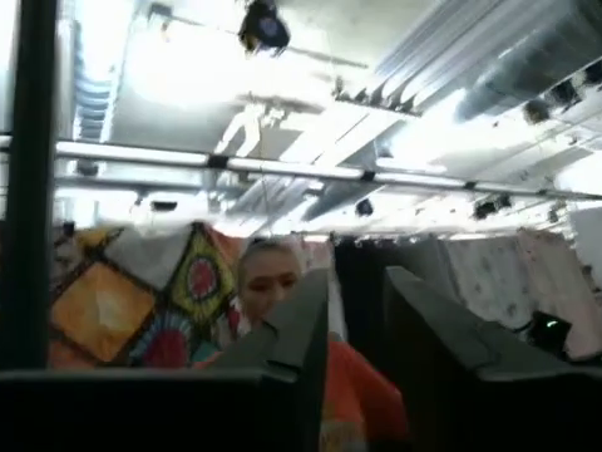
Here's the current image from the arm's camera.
Compute the depth difference, the surface at column 102, row 205 minus the surface at column 531, row 62. Measure in m. No need to be exact. Leave out the unit.
=> 0.9
Depth-wise, the surface at column 77, row 236 or the surface at column 526, row 249: which comes first?
=> surface at column 77, row 236
is the camera less than 0.94 metres away from the surface at column 90, row 75
=> No.
Seen from the camera, which is farther off, the surface at column 469, row 103 or the surface at column 172, row 241?
=> surface at column 469, row 103
Checking: how far is the surface at column 531, row 62 from the surface at column 172, row 241? Measure in m. No need to be exact. Leave out the unit.
=> 2.4
If you measured straight from the surface at column 102, row 205 to the surface at column 526, row 249 with a ruler, what would you get? Measure in m. No need to be exact. Leave out the unit.
=> 3.5
